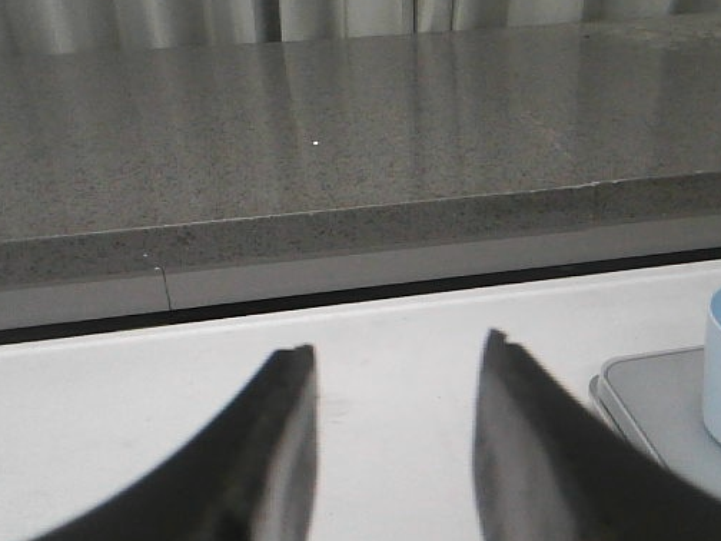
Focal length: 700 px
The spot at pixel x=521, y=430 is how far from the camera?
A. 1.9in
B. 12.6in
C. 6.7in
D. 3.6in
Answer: D.
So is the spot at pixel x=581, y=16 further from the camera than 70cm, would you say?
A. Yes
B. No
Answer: A.
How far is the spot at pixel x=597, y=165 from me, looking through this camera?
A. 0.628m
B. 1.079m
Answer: A.
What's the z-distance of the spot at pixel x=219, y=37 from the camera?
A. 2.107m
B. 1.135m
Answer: B.
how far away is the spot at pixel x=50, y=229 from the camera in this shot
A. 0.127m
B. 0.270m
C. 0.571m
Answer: C.
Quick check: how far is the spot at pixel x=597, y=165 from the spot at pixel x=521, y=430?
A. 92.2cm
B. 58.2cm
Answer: B.
